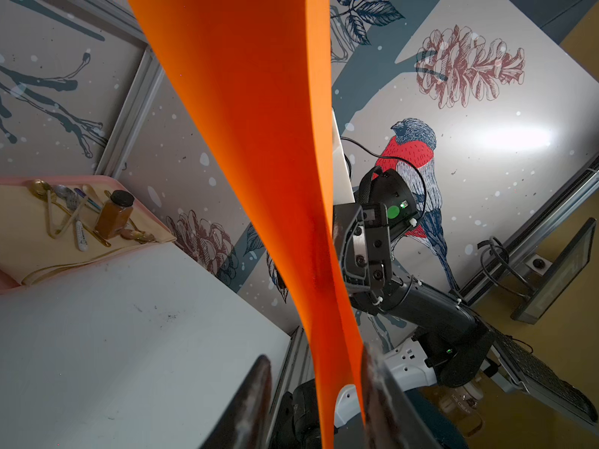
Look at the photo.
For the spot at pixel <95, 137> versus the spot at pixel <459, 196>, closer to the camera is the spot at pixel <459, 196>.
The spot at pixel <528, 329> has a depth from the camera of 71.1 centimeters.
Seen from the camera, the spot at pixel <165, 232> lies at a depth of 74.2 centimeters.
Of the spot at pixel <58, 61> and the spot at pixel <596, 315>, the one with the larger depth is the spot at pixel <596, 315>.
In this image, the depth of the spot at pixel <51, 198> is roughly 61.5 centimeters.
